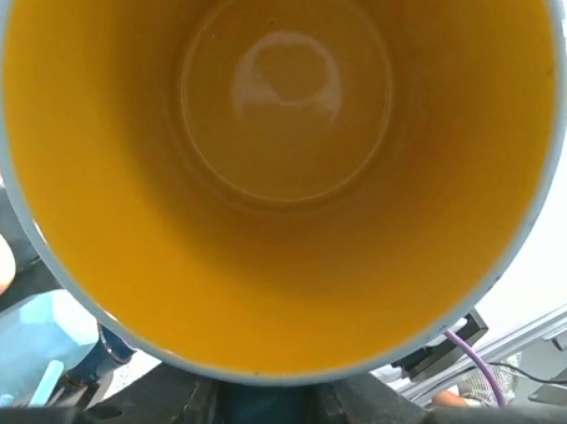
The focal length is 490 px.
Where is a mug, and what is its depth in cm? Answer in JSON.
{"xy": [291, 161], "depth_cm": 14.4}
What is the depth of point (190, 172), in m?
0.13
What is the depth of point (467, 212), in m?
0.10
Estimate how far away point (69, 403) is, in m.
0.55
